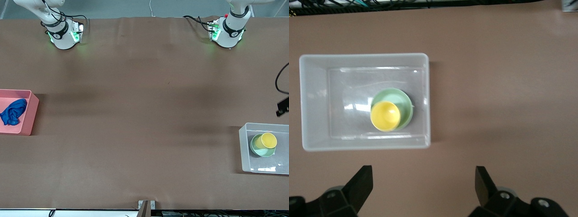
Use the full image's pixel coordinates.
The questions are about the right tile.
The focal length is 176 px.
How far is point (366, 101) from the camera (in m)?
0.539
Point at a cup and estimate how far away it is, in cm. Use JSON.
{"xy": [384, 116], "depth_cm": 46.8}
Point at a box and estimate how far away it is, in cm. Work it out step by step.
Location: (316, 100)
Edges: (364, 54), (366, 149)
Size in pixels = sqrt((366 - 364)^2 + (149 - 54)^2) = 95 px
Actual size: about 24.2 cm
Distance from the camera = focal length * actual size / size in pixels = 176 * 24.2 / 95 = 44.8 cm
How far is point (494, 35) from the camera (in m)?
0.549
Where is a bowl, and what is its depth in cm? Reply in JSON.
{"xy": [405, 101], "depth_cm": 51.1}
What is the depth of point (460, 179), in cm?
55.0
